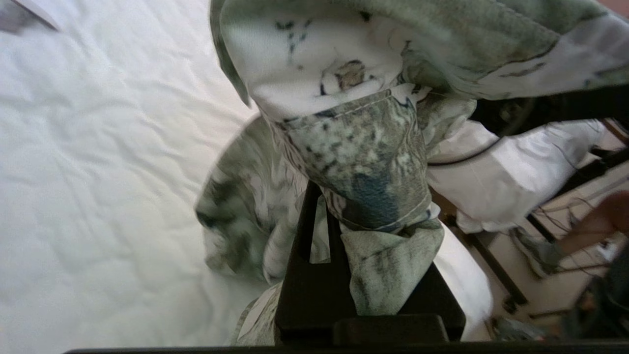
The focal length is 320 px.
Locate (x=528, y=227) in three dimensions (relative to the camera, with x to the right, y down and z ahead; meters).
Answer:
(1.295, 0.284, 1.886)

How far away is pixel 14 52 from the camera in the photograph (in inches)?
19.44

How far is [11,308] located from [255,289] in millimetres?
265

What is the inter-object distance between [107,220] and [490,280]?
1619 mm

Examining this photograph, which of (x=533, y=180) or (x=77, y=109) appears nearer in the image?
(x=77, y=109)

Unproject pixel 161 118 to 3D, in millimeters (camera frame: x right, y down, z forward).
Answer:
(-260, -105, 534)

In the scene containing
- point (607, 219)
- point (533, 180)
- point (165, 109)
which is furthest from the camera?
point (607, 219)

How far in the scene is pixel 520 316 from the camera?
4.893 ft

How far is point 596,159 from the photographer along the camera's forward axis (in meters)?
1.319

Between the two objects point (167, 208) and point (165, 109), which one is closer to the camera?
point (167, 208)

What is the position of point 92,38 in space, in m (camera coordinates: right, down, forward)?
(-0.404, -0.258, 0.569)

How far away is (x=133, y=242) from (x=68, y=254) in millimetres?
70

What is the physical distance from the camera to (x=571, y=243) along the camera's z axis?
165.9 cm

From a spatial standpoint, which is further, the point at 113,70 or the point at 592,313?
the point at 113,70

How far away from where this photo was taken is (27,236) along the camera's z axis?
1.222 ft

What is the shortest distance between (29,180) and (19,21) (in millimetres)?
321

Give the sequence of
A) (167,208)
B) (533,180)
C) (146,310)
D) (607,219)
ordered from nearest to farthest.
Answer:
(146,310) < (167,208) < (533,180) < (607,219)

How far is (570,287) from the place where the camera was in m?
1.745

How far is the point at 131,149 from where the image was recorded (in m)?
0.486

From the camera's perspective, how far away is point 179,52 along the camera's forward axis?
63.2cm

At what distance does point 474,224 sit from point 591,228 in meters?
0.833

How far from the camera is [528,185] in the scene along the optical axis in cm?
104.3

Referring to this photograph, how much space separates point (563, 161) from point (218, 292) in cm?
127.6
